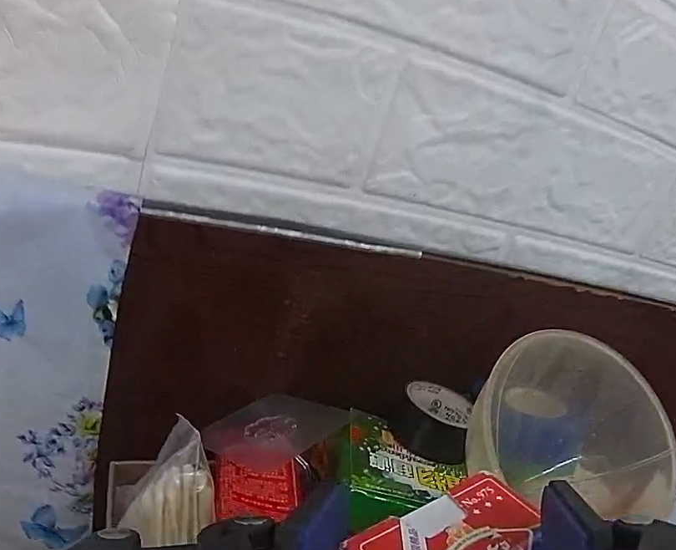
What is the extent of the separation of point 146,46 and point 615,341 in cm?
29.4

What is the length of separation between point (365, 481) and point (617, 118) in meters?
0.239

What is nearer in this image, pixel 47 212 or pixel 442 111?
pixel 47 212

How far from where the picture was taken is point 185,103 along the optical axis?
0.256m

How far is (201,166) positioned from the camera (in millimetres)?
271

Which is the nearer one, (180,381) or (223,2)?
(223,2)

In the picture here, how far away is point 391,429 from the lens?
26.0 cm

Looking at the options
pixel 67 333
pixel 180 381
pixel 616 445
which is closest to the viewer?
pixel 616 445

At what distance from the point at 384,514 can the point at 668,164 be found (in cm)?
27.3

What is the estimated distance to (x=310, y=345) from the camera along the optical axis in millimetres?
288

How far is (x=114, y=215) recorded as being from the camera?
0.783 ft

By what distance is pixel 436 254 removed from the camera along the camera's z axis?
288mm

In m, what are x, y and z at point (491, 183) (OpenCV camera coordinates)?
(0.078, -0.048, 0.314)

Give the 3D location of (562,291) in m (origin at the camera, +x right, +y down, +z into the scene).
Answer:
(0.118, 0.007, 0.311)

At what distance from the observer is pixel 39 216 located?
228 millimetres

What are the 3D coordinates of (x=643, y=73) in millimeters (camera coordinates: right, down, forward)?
(164, -118, 304)

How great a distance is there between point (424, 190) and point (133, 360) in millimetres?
161

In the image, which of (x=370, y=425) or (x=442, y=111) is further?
(x=442, y=111)

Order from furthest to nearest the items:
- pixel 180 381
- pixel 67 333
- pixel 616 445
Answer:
pixel 180 381 > pixel 67 333 > pixel 616 445

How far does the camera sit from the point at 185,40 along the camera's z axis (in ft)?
0.799

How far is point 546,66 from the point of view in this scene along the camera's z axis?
0.291 meters

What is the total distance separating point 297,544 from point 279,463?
0.517 ft

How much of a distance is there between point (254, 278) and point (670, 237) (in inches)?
10.73
